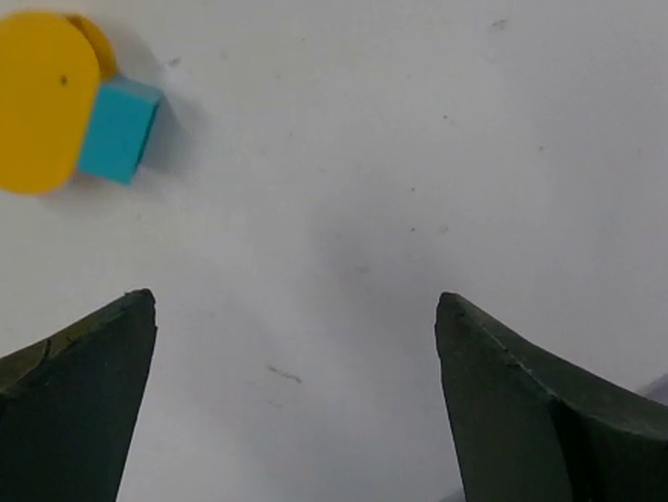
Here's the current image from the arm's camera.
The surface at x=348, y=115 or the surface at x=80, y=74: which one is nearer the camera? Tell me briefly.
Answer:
The surface at x=80, y=74 is closest.
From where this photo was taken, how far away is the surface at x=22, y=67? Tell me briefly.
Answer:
18.7 centimetres.
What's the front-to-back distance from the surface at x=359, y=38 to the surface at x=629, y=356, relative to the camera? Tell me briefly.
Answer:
About 8.2 centimetres.
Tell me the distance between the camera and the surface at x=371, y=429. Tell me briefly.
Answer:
It's about 30.7 centimetres away.
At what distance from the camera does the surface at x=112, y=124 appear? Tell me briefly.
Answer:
Maybe 19.9 centimetres.
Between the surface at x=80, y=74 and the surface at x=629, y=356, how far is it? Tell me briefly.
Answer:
Looks like 28.8 centimetres.
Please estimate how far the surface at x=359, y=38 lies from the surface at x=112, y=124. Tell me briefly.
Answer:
Around 10.0 centimetres, point to point.
